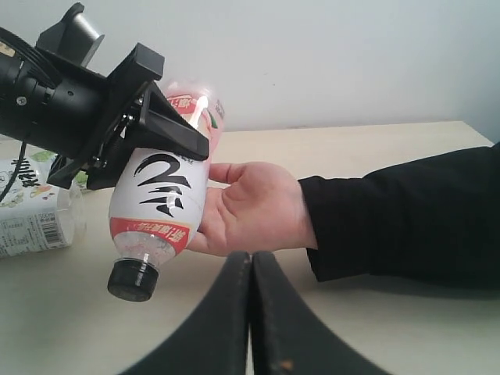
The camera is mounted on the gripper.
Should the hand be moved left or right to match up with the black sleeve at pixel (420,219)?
right
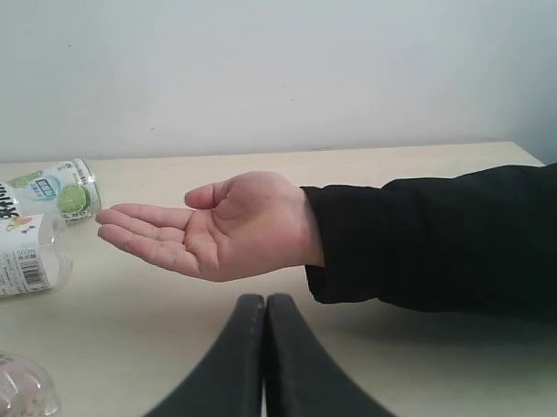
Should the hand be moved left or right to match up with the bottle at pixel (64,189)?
left
